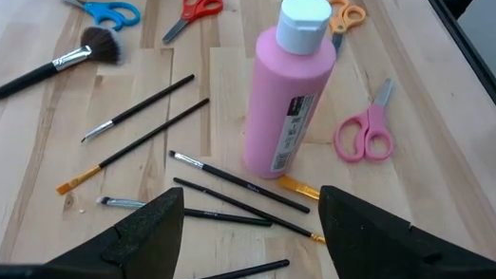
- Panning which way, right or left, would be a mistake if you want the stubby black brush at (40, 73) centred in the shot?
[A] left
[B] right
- B
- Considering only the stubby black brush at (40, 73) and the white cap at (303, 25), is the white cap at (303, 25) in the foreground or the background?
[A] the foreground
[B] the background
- A
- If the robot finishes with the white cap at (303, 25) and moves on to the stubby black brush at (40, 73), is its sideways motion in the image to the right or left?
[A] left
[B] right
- A
